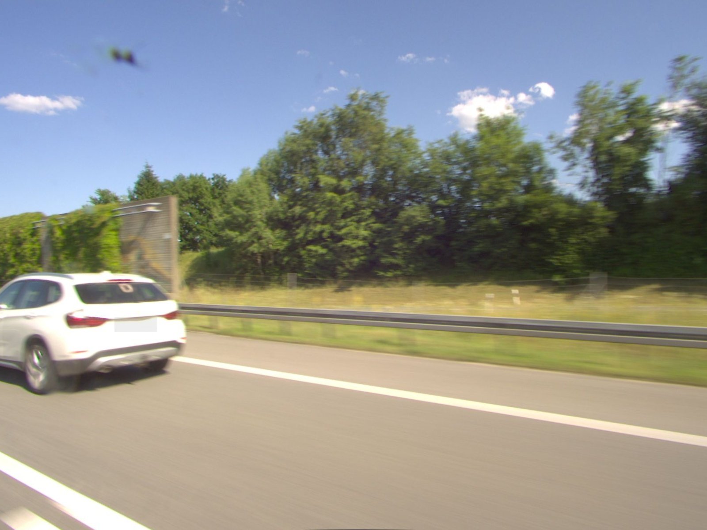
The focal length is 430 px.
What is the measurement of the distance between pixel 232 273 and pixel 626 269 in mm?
39358

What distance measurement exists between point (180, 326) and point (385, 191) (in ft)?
114

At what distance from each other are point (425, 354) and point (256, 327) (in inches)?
212

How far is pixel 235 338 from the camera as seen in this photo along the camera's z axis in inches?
423

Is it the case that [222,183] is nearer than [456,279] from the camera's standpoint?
No

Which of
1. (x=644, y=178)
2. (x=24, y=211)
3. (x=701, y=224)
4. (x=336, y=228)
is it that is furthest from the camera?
(x=336, y=228)

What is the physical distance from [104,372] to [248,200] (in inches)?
1499

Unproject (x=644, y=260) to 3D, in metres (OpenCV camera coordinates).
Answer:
(18.33, -0.24, 27.11)

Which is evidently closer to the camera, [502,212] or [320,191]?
[502,212]

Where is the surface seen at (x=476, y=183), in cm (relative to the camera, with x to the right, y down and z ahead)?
(981, -628, 3466)

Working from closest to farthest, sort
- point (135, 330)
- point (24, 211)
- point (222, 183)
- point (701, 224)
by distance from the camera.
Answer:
1. point (135, 330)
2. point (24, 211)
3. point (701, 224)
4. point (222, 183)

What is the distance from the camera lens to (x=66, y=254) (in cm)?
2013

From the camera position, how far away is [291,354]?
843 cm

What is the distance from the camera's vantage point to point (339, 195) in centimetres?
3973

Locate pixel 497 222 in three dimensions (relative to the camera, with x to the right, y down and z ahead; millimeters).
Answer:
(10382, -2941, 31287)

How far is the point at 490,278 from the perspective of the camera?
108 feet

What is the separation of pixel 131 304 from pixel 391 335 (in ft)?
20.9

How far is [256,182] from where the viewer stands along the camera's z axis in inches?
1695

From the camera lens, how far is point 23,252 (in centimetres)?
2258

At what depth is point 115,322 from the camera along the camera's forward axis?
5.04 metres

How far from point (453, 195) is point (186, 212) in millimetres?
42939

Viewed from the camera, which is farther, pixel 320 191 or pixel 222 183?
pixel 222 183

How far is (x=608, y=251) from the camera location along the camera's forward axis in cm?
2848
